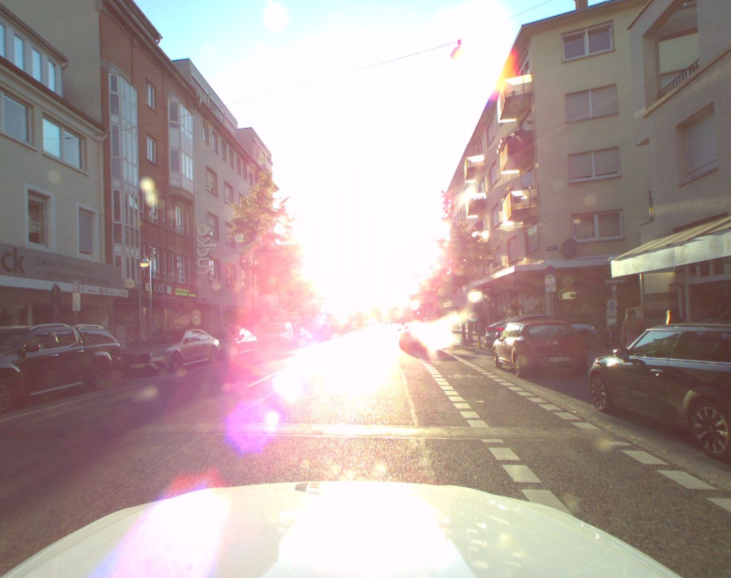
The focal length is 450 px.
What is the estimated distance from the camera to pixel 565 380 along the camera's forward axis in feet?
38.8

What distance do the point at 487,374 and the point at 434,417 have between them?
6856 millimetres

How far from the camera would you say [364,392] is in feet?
33.1

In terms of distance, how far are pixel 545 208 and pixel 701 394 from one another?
20.5m

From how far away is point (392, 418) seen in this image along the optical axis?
292 inches

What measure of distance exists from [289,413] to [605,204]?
21.3 metres

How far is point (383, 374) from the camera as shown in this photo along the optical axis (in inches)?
539

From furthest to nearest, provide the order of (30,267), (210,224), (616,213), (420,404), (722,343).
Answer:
(210,224), (616,213), (30,267), (420,404), (722,343)

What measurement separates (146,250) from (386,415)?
1841 centimetres

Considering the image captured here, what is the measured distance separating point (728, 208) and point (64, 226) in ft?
66.6

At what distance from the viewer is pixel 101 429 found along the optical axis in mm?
6921

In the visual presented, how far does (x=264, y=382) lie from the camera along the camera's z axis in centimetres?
1237

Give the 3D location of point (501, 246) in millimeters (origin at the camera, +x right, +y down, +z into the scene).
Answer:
(9404, -2894, 33040)

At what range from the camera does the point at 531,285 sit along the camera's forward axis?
86.5 feet

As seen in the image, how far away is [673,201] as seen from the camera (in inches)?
535

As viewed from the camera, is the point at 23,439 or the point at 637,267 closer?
the point at 23,439

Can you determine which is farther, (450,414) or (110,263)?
(110,263)

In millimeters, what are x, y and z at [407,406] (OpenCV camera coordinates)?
(744, 2177, 8367)

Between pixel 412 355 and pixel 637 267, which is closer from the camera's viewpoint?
pixel 637 267

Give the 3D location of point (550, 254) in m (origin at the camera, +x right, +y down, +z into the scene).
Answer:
(9.30, -1.69, 24.06)

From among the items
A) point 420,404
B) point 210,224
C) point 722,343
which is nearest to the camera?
point 722,343

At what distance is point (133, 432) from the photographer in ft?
21.8

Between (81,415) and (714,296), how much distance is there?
55.9 ft
